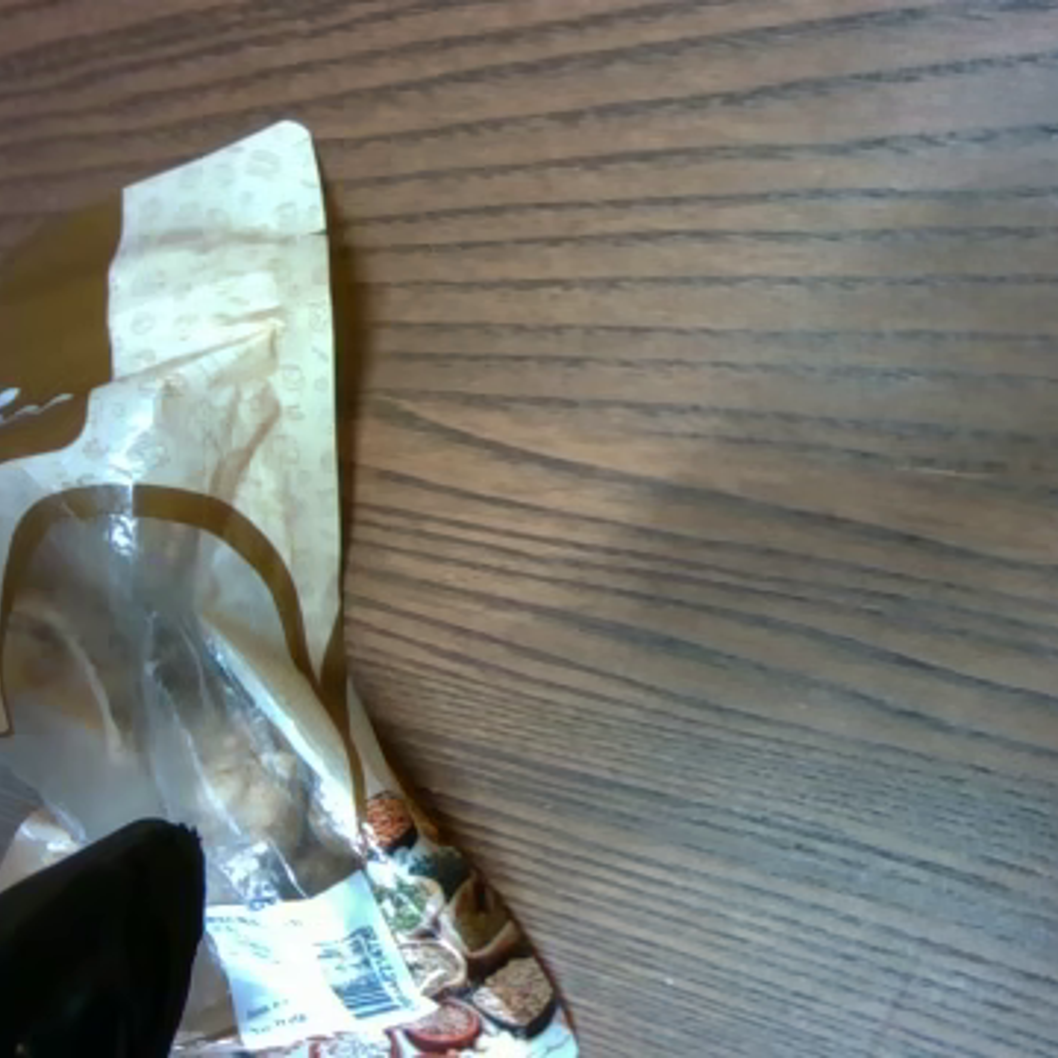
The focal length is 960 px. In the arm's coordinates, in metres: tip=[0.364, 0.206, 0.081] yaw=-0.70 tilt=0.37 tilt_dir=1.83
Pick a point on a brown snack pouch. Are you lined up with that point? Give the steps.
Brown snack pouch: at (36, 524)
Spot straight below the gripper: (811, 616)
Error right in the image ~ -0.138 m
Error up in the image ~ 0.015 m
Image right, in the arm's axes = (cos(yaw), sin(yaw)) = (cos(-0.70), sin(-0.70)) = (0.765, -0.644)
Image up, in the arm's axes = (-sin(yaw), cos(yaw)) = (0.644, 0.765)
Move = error right * image right + error up * image up = -0.138 * (0.765, -0.644) + 0.015 * (0.644, 0.765) = (-0.096, 0.100) m
Target = tip + move = (0.364, 0.206) + (-0.096, 0.100) = (0.268, 0.306) m
Distance to move = sqrt((-0.096)**2 + 0.100**2) = 0.139 m
Lined up (within 0.02 m)? 0.139 >= 0.02, so no
